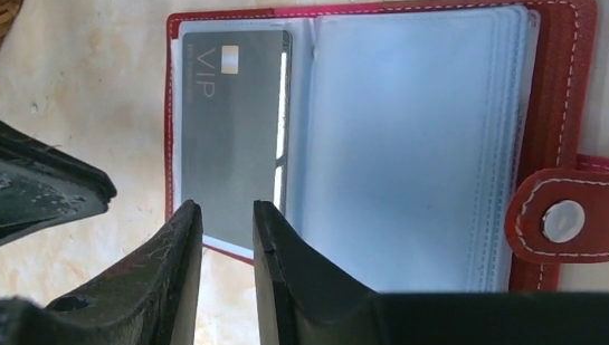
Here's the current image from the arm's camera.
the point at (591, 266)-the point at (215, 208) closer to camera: The point at (591, 266)
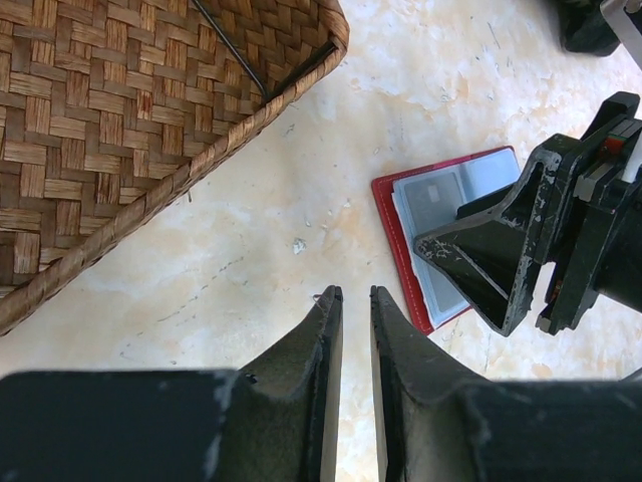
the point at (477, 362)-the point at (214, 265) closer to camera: The point at (214, 265)
